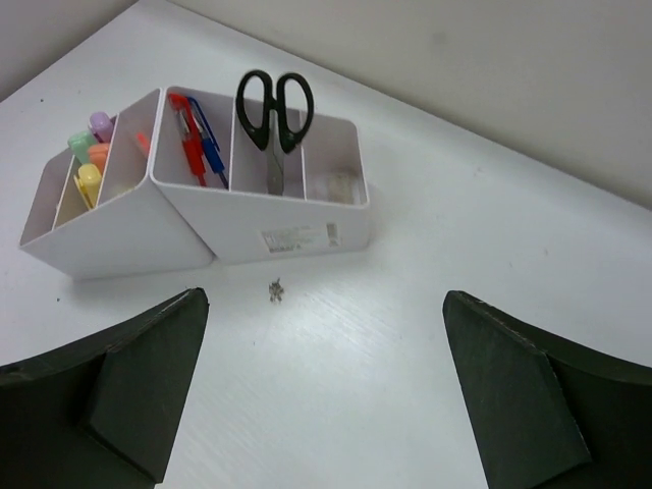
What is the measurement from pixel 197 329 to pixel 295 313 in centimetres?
21.0

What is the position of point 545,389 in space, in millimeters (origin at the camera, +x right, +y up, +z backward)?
(45, -29, -80)

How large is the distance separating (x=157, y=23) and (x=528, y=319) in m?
0.609

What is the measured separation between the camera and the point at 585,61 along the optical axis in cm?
30.3

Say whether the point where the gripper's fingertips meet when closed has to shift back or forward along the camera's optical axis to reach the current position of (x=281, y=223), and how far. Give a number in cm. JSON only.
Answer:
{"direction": "forward", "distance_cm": 16.8}

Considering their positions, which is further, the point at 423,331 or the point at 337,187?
the point at 337,187

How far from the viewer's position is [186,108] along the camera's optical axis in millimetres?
307

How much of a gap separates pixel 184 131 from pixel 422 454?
11.86 inches

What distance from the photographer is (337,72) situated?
1.590 ft

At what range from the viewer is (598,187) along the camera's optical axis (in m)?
0.375

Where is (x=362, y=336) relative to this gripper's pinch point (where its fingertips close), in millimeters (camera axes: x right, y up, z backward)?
(33, -57, -184)

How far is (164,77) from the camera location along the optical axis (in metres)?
0.515

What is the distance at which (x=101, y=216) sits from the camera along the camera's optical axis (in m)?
0.287

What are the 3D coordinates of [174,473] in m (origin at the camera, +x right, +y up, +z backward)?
(-0.111, -0.173, -0.299)

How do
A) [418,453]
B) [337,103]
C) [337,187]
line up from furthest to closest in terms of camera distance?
[337,103] → [337,187] → [418,453]

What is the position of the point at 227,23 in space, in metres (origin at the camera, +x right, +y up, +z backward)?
(-0.130, 0.301, -0.547)

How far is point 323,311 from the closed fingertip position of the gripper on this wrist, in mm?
202

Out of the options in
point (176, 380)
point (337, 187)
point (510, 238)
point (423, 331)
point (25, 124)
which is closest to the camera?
point (176, 380)

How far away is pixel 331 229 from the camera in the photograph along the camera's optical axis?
1.087 ft

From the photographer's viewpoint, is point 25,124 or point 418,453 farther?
point 25,124

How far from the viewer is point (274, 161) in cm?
33.1

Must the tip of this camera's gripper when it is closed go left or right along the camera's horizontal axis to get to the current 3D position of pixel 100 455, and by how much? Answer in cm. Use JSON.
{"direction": "left", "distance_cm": 4.6}

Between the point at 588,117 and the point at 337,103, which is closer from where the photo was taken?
the point at 588,117

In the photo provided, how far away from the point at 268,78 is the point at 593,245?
1.017 feet

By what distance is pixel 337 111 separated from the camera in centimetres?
45.4

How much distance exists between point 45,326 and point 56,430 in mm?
368

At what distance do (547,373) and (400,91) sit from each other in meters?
0.416
